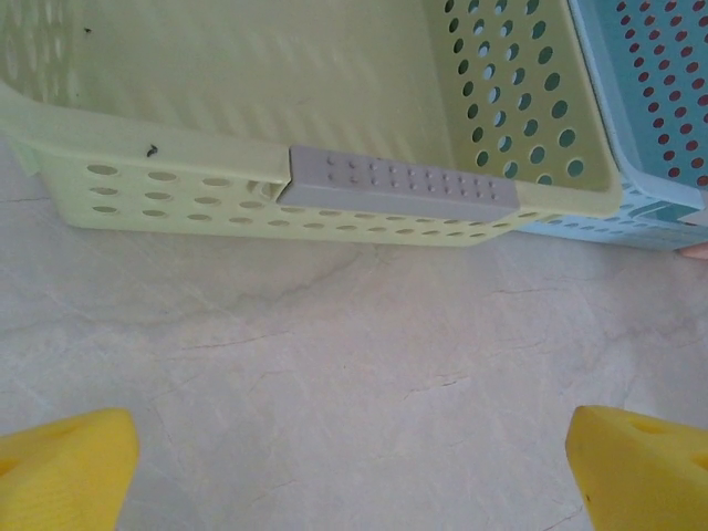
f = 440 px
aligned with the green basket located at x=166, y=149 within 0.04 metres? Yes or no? No.
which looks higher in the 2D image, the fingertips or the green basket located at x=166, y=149 The green basket located at x=166, y=149.
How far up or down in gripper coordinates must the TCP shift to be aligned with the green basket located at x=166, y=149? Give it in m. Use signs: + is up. 0.054
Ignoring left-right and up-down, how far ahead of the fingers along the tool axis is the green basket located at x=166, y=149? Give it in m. 0.026
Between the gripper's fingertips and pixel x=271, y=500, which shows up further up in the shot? The gripper's fingertips.
